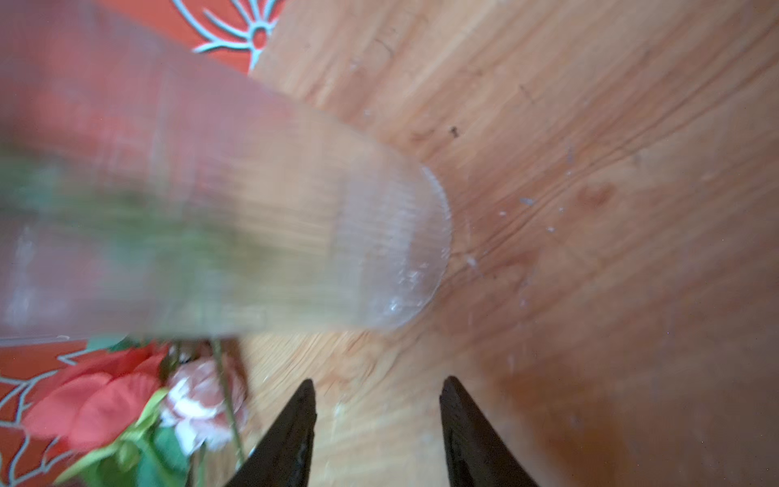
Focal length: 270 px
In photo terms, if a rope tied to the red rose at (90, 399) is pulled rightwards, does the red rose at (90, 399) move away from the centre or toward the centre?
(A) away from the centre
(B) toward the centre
(B) toward the centre

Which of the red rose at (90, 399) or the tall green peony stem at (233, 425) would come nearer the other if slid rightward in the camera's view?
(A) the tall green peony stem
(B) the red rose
(B) the red rose

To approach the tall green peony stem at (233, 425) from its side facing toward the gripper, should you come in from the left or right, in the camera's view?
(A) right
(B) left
(A) right

